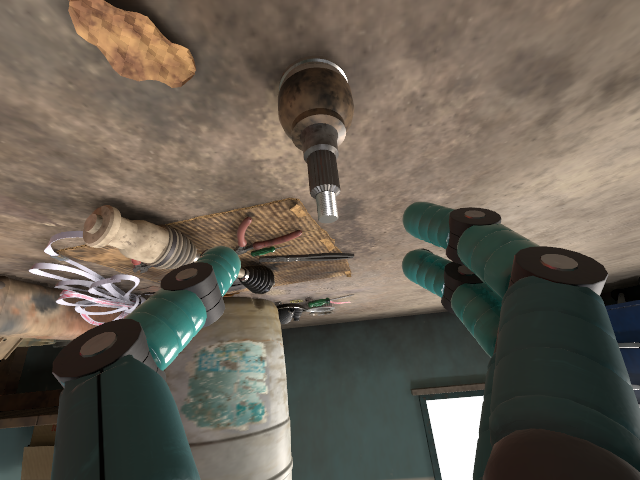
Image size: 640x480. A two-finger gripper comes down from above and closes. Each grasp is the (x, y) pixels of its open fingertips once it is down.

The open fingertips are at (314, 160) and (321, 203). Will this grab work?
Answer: Yes

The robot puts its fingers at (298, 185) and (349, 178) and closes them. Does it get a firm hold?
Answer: Yes

